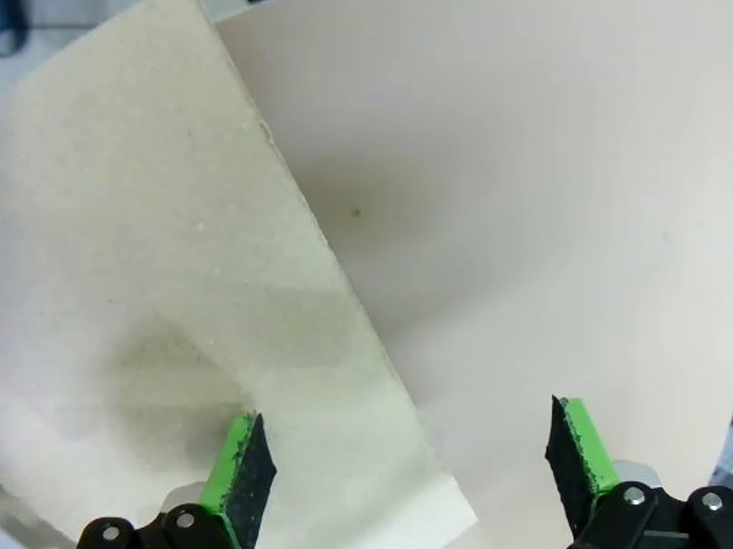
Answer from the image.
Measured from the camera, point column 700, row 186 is 271 millimeters away.
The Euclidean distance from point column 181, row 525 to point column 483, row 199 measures 190 millimeters.
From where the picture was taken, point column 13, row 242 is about 111 millimeters away.
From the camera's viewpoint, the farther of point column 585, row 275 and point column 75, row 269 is point column 585, row 275.
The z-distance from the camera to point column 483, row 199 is 237 millimeters.
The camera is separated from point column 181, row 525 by 96 millimeters.
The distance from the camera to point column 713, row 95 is 243 millimeters.
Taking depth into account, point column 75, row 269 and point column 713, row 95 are 316 millimeters apart.
